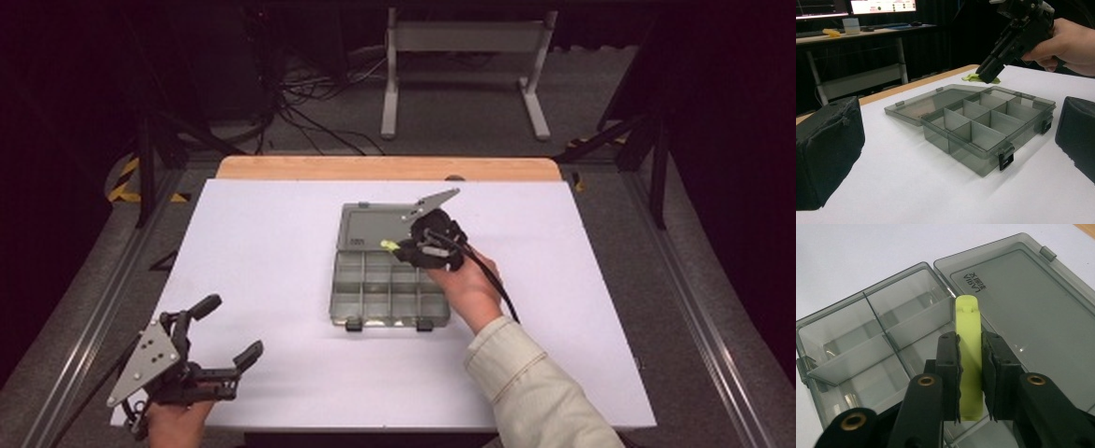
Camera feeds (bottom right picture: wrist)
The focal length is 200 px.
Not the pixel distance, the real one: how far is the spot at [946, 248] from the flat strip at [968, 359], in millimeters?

roughly 210 mm

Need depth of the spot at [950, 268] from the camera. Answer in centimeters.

roughly 22.6 cm

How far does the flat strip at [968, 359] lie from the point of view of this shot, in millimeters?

roughly 89 mm

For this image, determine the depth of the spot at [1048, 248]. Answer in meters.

roughly 0.236 m

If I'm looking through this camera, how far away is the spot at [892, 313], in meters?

roughly 0.216 m

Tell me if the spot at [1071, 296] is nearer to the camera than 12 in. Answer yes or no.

yes

